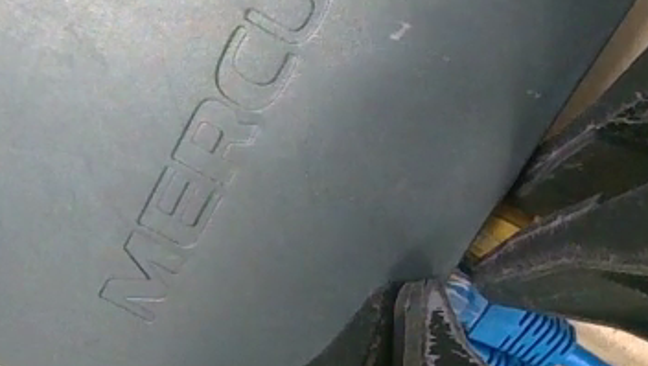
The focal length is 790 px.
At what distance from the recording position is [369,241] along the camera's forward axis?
0.463 ft

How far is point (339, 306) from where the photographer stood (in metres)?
0.15

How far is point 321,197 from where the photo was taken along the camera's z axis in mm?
139

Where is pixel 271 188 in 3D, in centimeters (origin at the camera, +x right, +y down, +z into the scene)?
(-0.8, 0.1, 13.9)

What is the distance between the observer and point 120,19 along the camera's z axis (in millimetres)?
133

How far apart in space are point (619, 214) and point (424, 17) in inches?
1.92

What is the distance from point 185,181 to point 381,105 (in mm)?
36

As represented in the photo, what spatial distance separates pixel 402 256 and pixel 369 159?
19 millimetres

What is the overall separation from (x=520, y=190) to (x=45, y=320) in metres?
0.09

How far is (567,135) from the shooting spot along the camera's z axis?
0.416 ft

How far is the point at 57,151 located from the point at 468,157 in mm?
70

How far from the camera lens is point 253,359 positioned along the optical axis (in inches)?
5.99

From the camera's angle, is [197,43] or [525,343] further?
[525,343]

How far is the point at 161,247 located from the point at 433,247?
0.05m

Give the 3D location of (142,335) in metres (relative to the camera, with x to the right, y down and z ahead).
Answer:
(-0.032, 0.028, 0.153)

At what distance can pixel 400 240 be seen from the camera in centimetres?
14.0

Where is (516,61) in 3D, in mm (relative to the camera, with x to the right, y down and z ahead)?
(32, -20, 127)

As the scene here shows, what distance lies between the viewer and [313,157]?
0.14 metres

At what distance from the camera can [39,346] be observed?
0.16 meters
